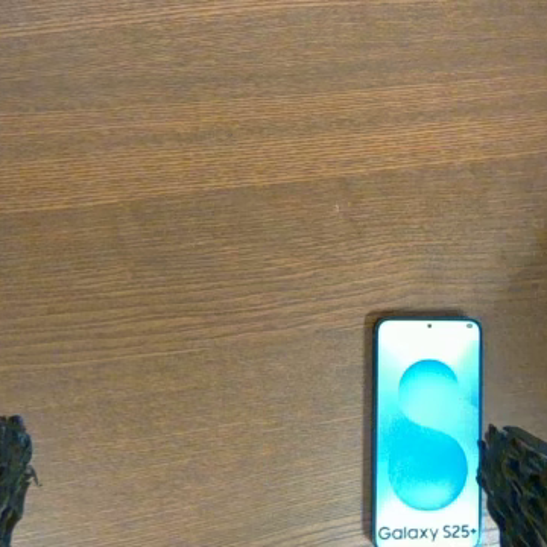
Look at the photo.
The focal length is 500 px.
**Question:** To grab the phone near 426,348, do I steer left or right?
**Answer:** Right

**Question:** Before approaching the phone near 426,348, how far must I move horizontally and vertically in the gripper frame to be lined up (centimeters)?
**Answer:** Right: 11.3 cm and down: 12.4 cm

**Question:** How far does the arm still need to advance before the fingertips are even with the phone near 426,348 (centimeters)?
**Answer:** 21.3 cm

